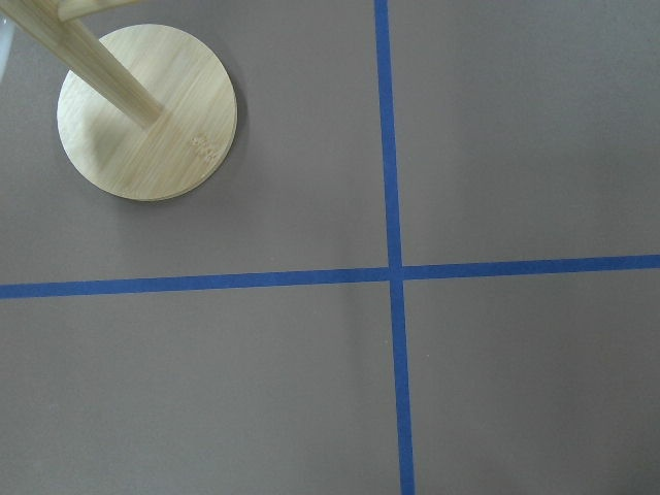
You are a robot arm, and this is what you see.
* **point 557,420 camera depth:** 34.5 centimetres
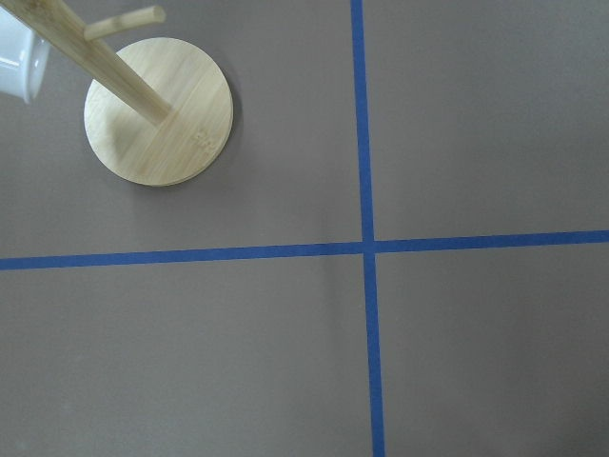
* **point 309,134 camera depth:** 37.9 centimetres
